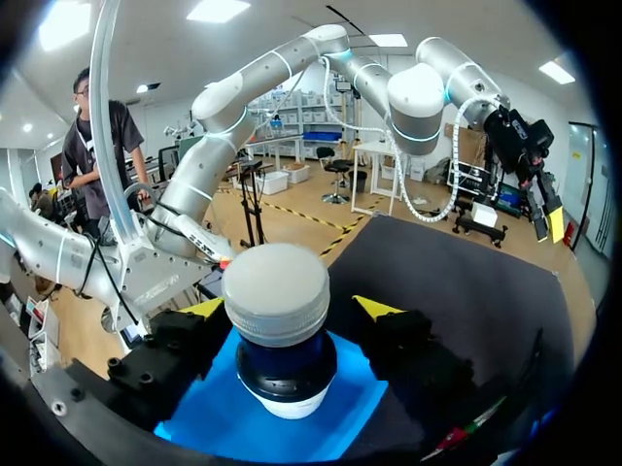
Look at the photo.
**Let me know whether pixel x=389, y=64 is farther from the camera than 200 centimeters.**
Yes

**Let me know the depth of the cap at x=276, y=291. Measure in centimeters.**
6.5 centimeters

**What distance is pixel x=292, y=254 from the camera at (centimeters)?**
7.8 centimeters

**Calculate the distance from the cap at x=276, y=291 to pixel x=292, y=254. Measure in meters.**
0.017 meters

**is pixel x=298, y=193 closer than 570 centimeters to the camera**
Yes

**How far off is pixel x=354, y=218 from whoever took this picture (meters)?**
2.054 meters

